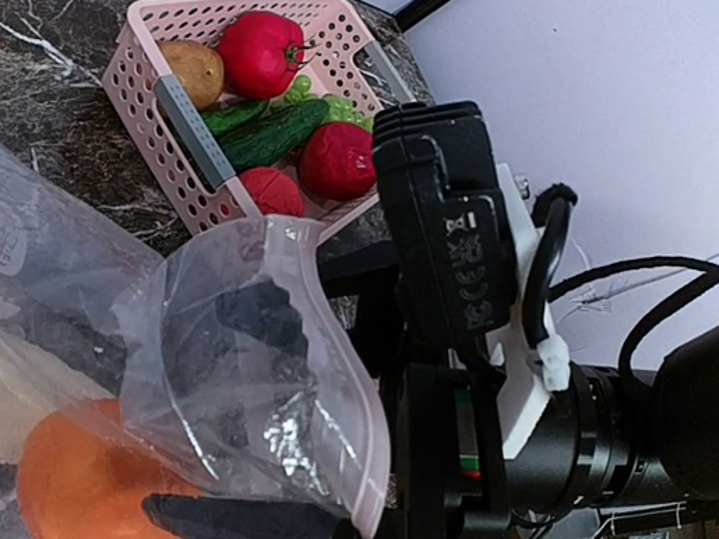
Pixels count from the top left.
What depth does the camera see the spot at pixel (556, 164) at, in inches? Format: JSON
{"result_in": 28.2}

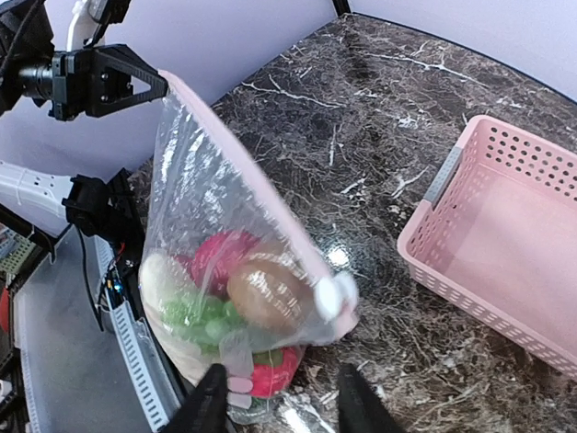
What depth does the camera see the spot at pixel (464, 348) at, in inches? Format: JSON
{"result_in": 11.1}

